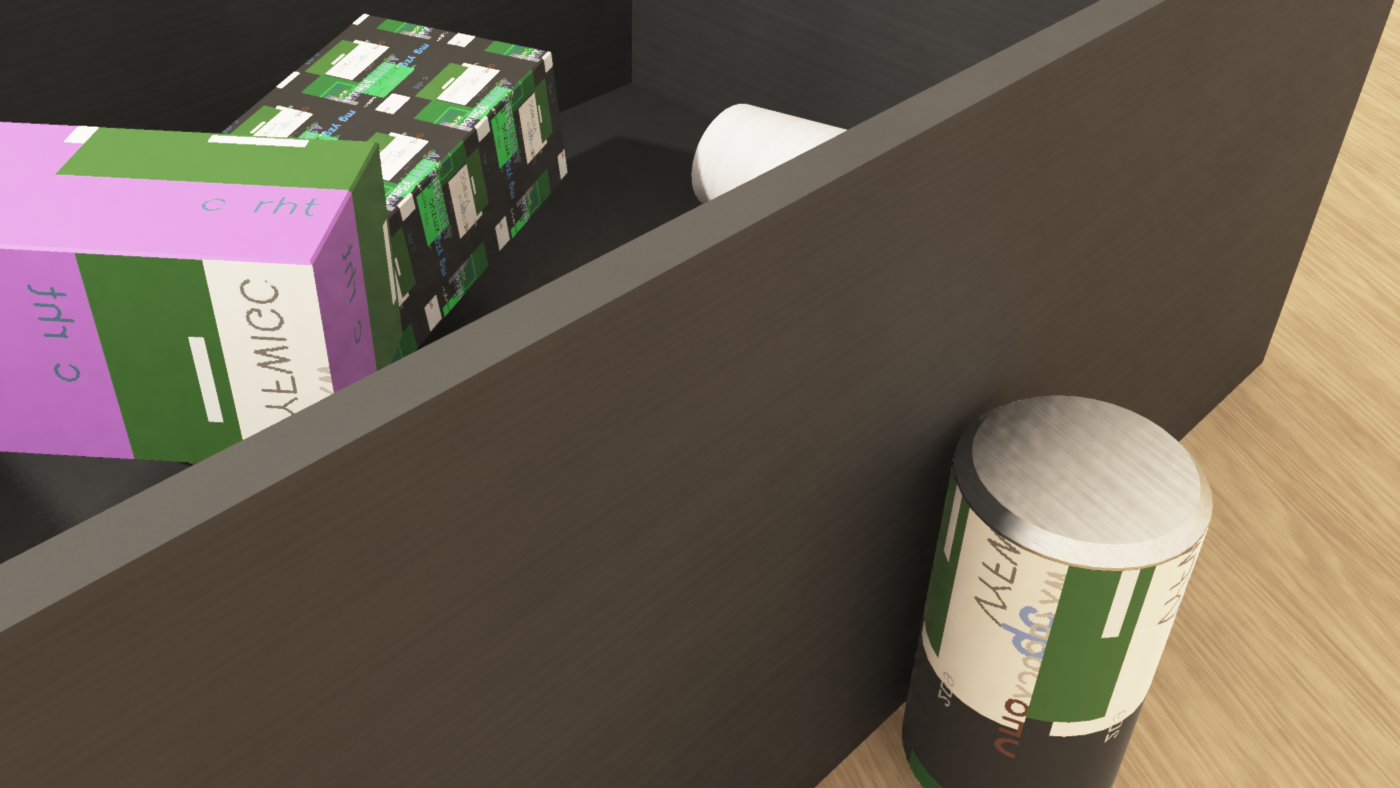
Query: Tell me how far into the scene the can at (x=1050, y=594) sits, measured from the camera. [inches] Roughly is fine. Reply in plain English.
Result: I'd estimate 13 inches.
Query: Could you check which is nearer to the camera, the spot at pixel (x=557, y=29) or the spot at pixel (x=98, y=161)? Reply in plain English.
Result: The spot at pixel (x=98, y=161), I think.
Query: The spot at pixel (x=173, y=18) is how far from the can at (x=1050, y=594)? [inches] Roughly is fine. Reply in plain English.
Result: Around 17 inches.
Query: Give me the range from the camera to the spot at pixel (x=263, y=309). [inches] Roughly is fine. Reply in plain English.
Result: Depth: 13 inches.
Query: Do you think the spot at pixel (x=1389, y=582) or the spot at pixel (x=71, y=313) is closer to the camera? Reply in plain English.
Result: The spot at pixel (x=71, y=313), I think.
